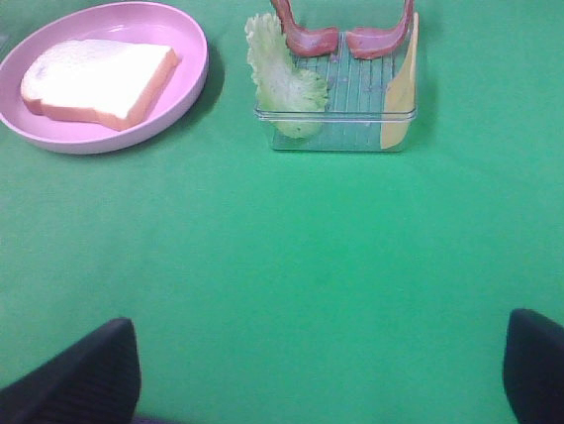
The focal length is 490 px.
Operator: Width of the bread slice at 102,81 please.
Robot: 13.0 centimetres
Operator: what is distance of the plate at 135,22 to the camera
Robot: 53.9 centimetres
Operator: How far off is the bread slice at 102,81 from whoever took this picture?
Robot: 46.2 centimetres
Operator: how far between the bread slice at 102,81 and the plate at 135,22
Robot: 11.4 centimetres
